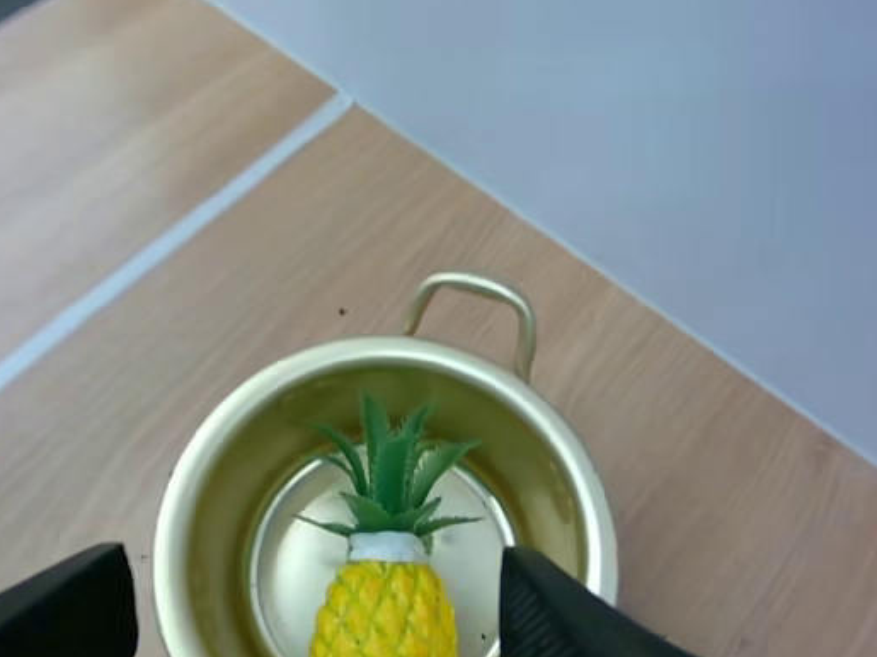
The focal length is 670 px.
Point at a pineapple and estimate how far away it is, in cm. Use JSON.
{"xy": [384, 644], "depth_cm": 23.2}
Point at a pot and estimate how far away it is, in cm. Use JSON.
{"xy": [244, 574], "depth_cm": 28.5}
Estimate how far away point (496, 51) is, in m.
0.315
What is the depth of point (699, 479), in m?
0.326
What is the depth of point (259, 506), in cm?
29.4
